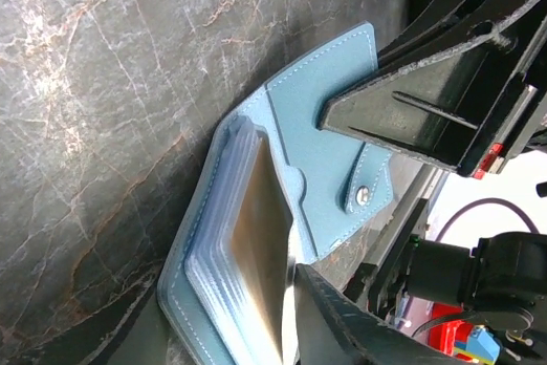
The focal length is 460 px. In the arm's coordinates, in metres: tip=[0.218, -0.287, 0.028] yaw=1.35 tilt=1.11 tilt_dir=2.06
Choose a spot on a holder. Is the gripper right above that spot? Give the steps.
Holder: at (311, 176)
Where the gripper would land: (232, 276)
Offset right in the image ≈ 0.079 m
Offset up in the image ≈ 0.021 m
Image right, in the arm's axes = (cos(yaw), sin(yaw)) = (cos(1.35), sin(1.35)) = (0.219, 0.976)
Image up, in the arm's axes = (-sin(yaw), cos(yaw)) = (-0.976, 0.219)
Move = offset right * image right + offset up * image up = 0.079 * (0.219, 0.976) + 0.021 * (-0.976, 0.219) = (-0.003, 0.082) m
Goal = tip + move = (0.218, -0.287) + (-0.003, 0.082) = (0.215, -0.205) m
Length of the move = sqrt((-0.003)^2 + 0.082^2) = 0.082 m
Lined up (within 0.02 m)? 0.082 >= 0.02, so no
